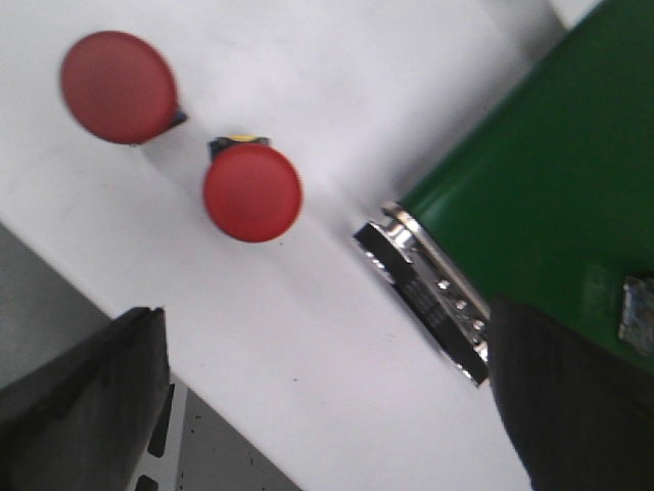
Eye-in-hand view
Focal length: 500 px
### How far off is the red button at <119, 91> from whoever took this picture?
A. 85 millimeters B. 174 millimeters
B

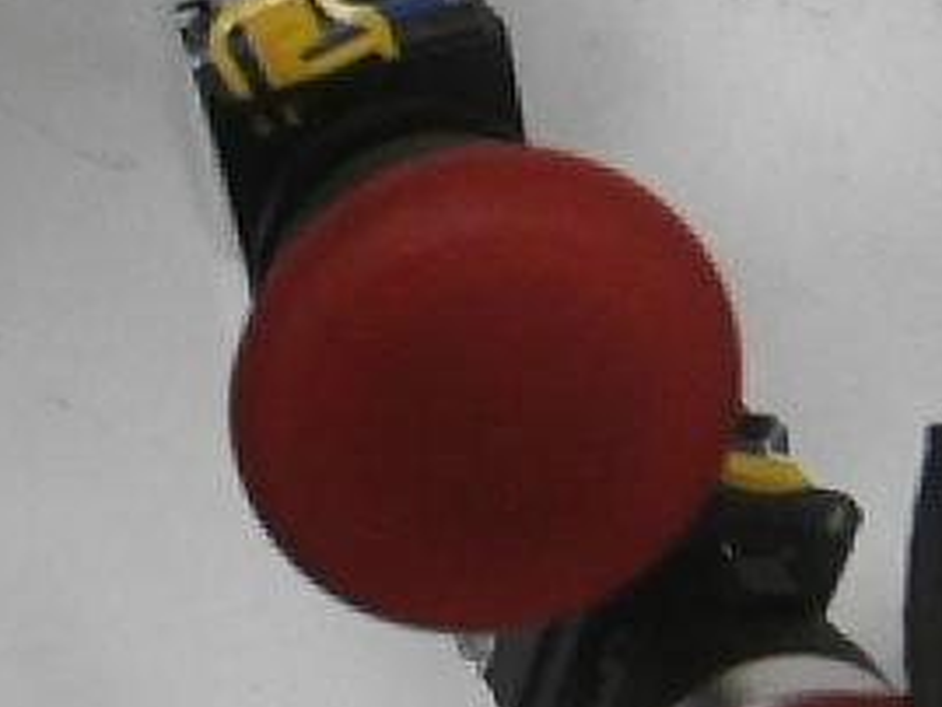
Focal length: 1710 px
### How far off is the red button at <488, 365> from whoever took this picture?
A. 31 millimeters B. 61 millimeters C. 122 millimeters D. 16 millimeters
C

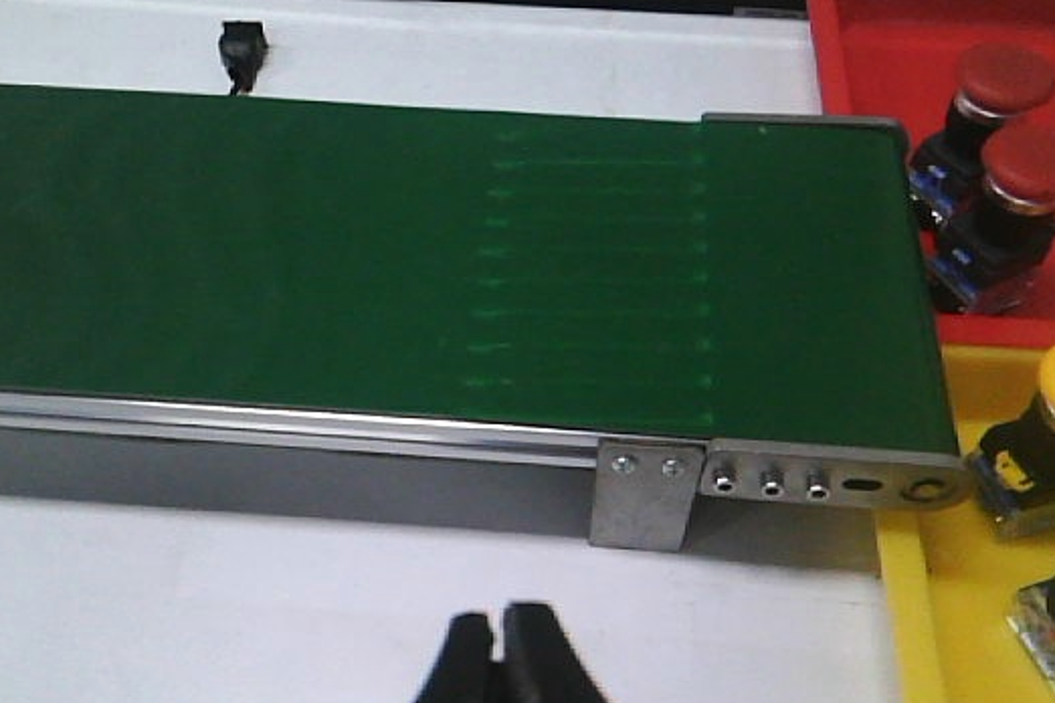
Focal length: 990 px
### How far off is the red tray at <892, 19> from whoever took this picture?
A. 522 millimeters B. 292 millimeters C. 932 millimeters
A

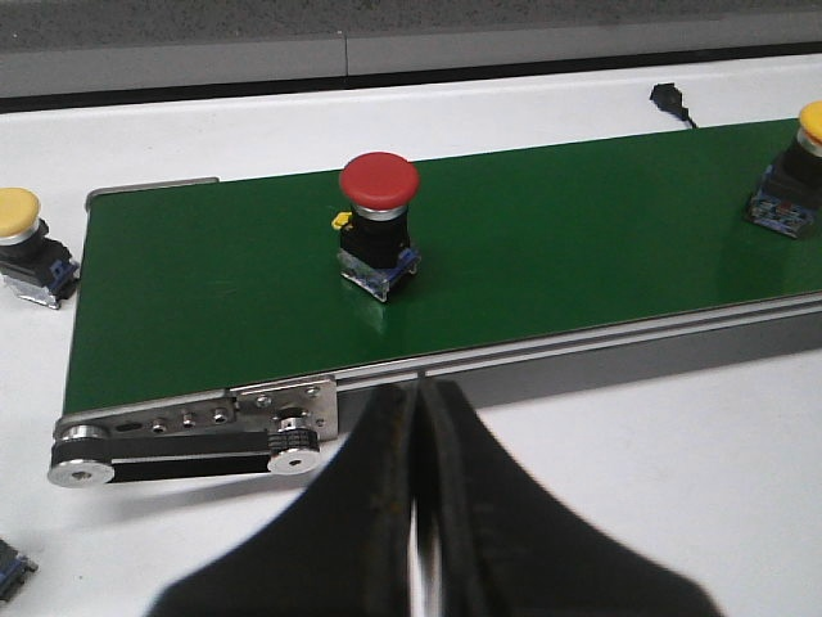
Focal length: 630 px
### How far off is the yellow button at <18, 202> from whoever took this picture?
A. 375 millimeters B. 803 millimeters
A

